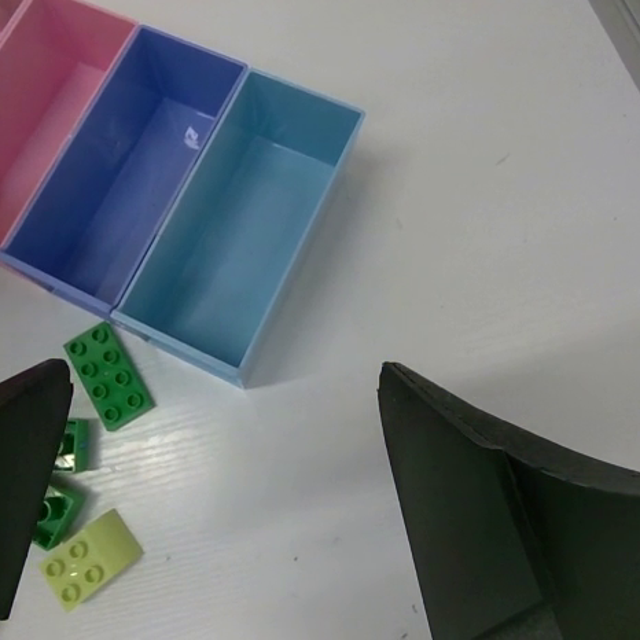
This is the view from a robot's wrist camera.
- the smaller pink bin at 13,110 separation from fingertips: 29.7 cm
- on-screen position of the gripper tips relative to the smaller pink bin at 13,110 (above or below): below
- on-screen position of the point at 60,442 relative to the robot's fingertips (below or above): below
